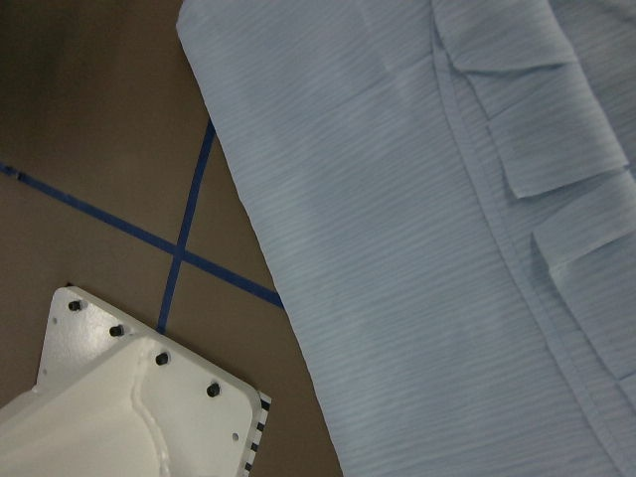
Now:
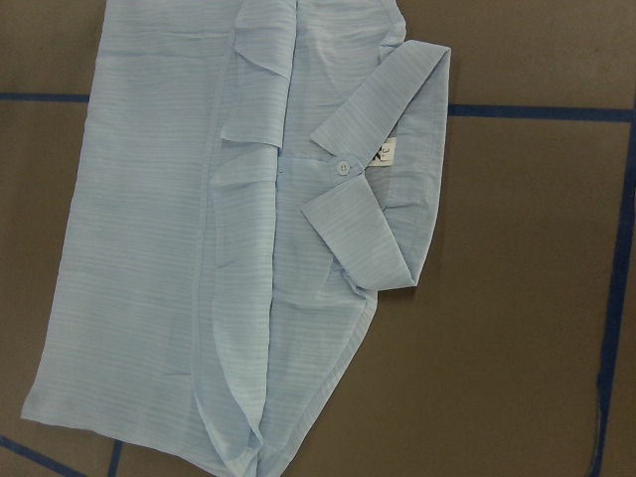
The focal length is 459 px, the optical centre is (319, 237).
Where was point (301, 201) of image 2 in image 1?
out of view
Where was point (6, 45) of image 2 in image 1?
out of view
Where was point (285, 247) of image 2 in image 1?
out of view
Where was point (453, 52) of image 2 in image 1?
out of view
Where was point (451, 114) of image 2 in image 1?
out of view
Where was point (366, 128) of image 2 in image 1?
out of view
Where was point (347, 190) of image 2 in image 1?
out of view
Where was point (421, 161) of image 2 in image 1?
out of view
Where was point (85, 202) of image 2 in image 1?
out of view
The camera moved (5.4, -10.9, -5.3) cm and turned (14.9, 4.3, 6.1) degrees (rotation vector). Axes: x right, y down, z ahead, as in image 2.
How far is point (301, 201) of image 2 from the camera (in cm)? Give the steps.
Same point in image 1: out of view, so can't triangulate
Depth by eye ≈ 41.2 cm
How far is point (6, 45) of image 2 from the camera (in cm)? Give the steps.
Same point in image 1: out of view, so can't triangulate
Depth by eye ≈ 58.8 cm
